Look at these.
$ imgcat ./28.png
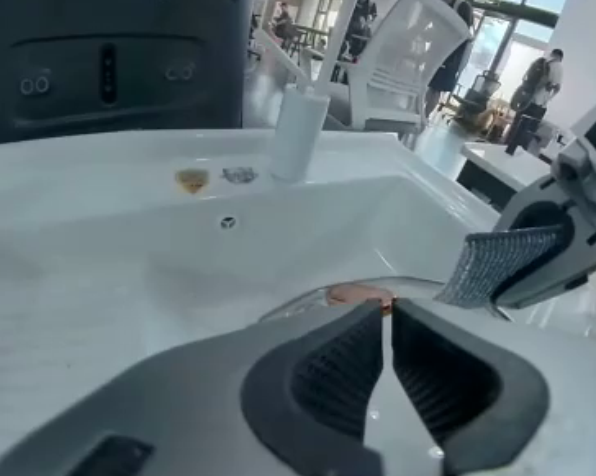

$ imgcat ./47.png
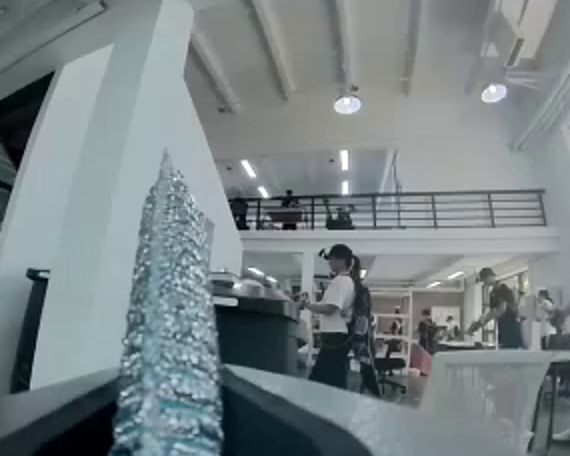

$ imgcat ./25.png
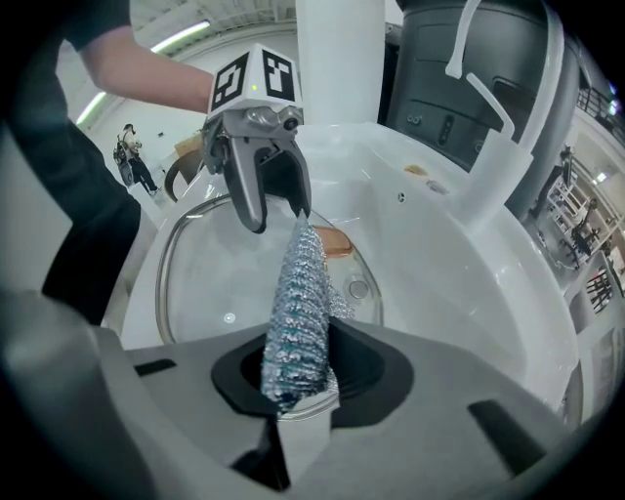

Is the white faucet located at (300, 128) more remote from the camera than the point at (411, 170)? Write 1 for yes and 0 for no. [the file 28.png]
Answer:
0
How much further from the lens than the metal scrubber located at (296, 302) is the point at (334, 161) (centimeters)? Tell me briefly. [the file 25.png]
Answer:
by 28 centimetres
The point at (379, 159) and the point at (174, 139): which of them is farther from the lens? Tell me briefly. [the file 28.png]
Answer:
The point at (379, 159) lies farther out.
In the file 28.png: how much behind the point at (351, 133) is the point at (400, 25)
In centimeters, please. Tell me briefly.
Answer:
By about 15 centimetres.
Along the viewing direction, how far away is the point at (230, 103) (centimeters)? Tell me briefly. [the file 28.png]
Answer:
49 centimetres from the camera.
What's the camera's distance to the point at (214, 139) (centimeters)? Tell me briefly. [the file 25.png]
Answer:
That's 11 centimetres.
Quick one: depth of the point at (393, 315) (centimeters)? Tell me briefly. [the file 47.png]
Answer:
Close to 604 centimetres.
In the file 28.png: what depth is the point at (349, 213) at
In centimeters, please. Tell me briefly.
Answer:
It's 39 centimetres away.
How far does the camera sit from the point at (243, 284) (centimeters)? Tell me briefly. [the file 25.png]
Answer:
About 25 centimetres.
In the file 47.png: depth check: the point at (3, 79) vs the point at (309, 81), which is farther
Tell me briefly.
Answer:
Probably the point at (309, 81).
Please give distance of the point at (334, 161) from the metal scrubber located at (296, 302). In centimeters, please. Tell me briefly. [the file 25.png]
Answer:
I get 38 centimetres.
